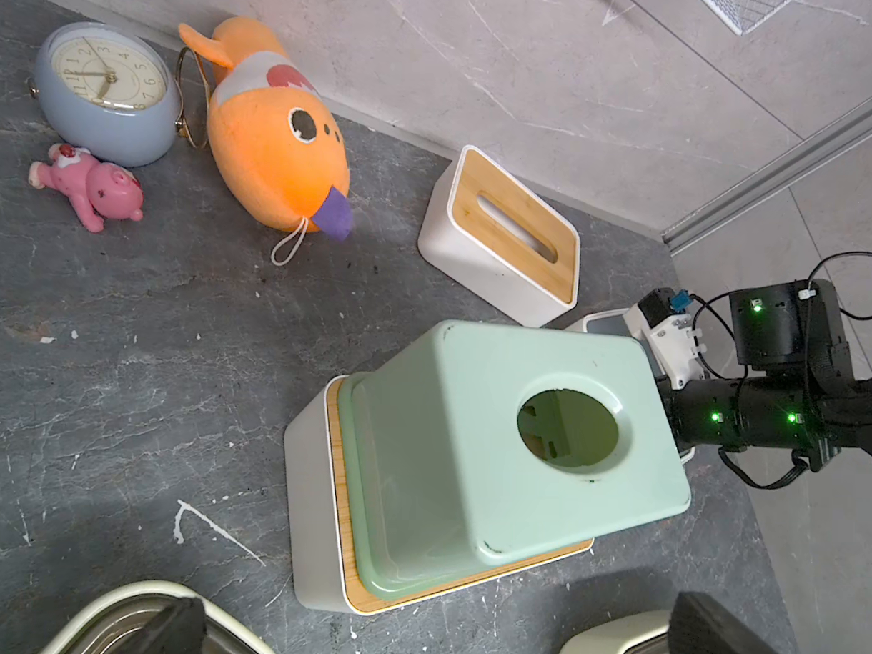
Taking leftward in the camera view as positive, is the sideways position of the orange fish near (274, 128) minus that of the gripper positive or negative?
Positive

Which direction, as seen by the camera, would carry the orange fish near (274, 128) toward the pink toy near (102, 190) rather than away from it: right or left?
Left

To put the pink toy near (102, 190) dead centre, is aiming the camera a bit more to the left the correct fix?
Yes

